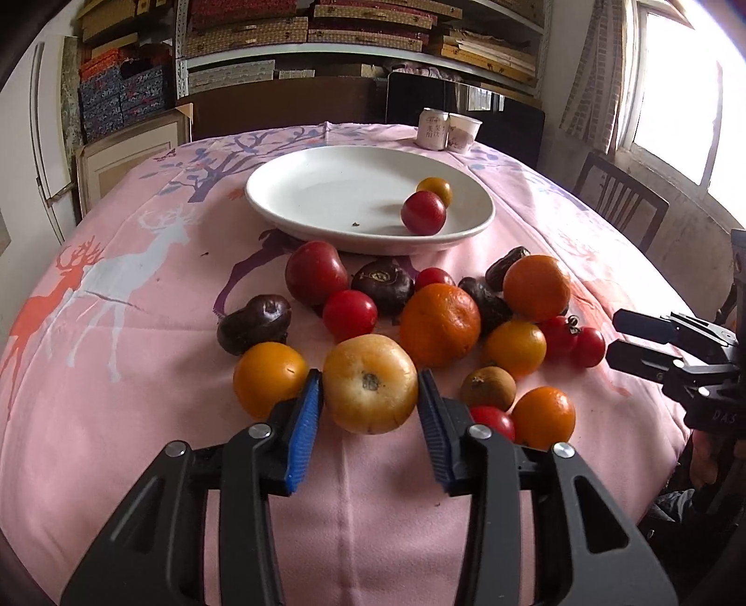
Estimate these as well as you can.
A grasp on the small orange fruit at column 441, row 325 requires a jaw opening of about 4 cm.
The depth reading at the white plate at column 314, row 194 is 30 cm.
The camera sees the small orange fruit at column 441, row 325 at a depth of 14 cm.
